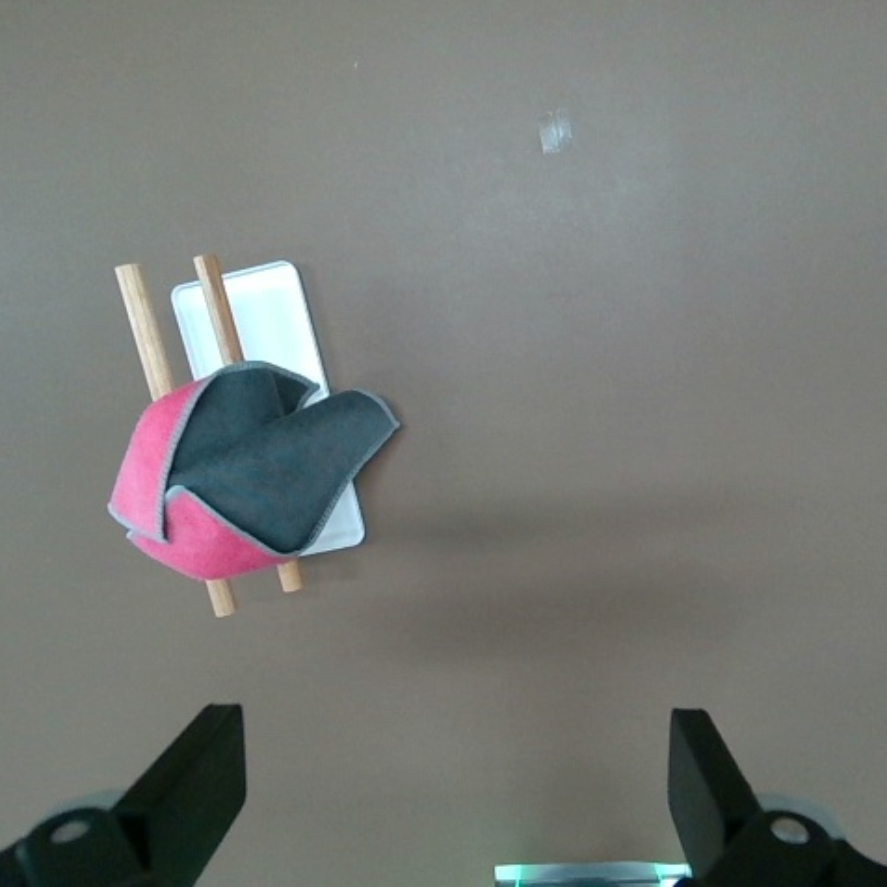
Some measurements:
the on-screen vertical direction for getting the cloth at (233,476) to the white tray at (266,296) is up
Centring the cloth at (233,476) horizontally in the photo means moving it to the right.
